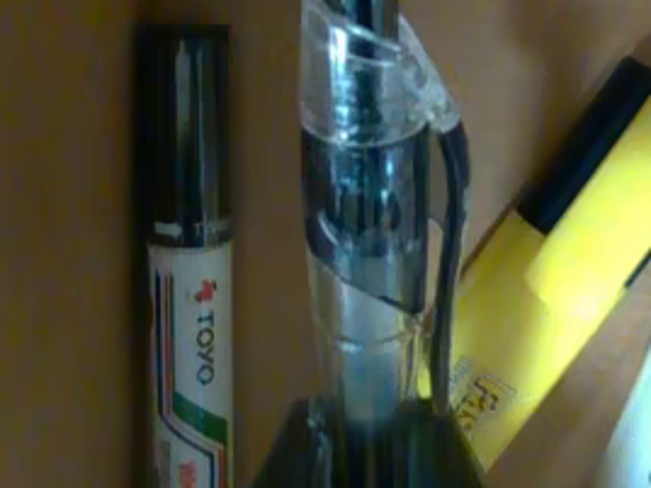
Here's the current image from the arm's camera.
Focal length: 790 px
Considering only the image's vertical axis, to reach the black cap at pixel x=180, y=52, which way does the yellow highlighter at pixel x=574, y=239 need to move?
Up.

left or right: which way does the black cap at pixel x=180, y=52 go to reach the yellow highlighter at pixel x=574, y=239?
Right.

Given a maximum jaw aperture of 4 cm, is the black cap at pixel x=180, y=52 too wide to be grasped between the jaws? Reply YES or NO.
NO.

